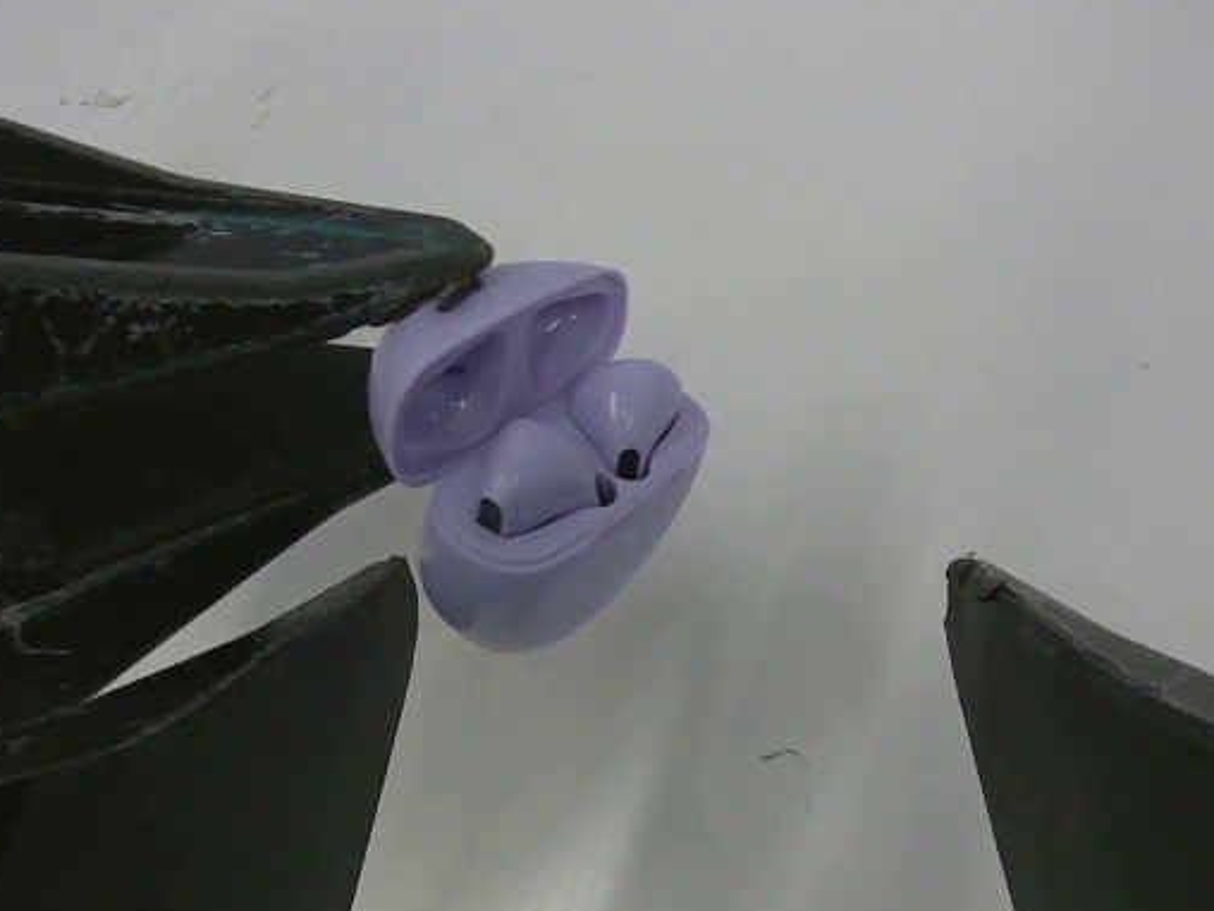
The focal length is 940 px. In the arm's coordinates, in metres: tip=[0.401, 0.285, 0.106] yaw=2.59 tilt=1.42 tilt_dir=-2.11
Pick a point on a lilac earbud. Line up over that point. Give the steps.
Lilac earbud: pixel (629, 402)
Spot straight below the gripper: (679, 577)
Error right in the picture ≈ -0.005 m
Error up in the picture ≈ 0.012 m
Picture right, in the arm's axes = (cos(yaw), sin(yaw)) = (cos(2.59), sin(2.59)) = (-0.852, 0.524)
Picture up, in the arm's axes = (-sin(yaw), cos(yaw)) = (-0.524, -0.852)
Move = error right · picture right + error up · picture up = -0.005 · (-0.852, 0.524) + 0.012 · (-0.524, -0.852) = (-0.002, -0.013) m
New position = tip + move = (0.401, 0.285) + (-0.002, -0.013) = (0.399, 0.272) m
Distance to move = √((-0.002)² + (-0.013)²) = 0.013 m
Lined up to begin with (within 0.02 m)? 0.013 < 0.02, so yes
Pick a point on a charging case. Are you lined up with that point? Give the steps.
Charging case: pixel (503, 359)
Spot straight below the gripper: (679, 577)
Error right in the picture ≈ -0.021 m
Error up in the picture ≈ 0.014 m
Picture right, in the arm's axes = (cos(yaw), sin(yaw)) = (cos(2.59), sin(2.59)) = (-0.852, 0.524)
Picture up, in the arm's axes = (-sin(yaw), cos(yaw)) = (-0.524, -0.852)
Move = error right · picture right + error up · picture up = -0.021 · (-0.852, 0.524) + 0.014 · (-0.524, -0.852) = (0.011, -0.023) m
New position = tip + move = (0.401, 0.285) + (0.011, -0.023) = (0.412, 0.262) m
Distance to move = √(0.011² + (-0.023)²) = 0.025 m
Lined up (within 0.02 m)? 0.025 ≥ 0.02, so no
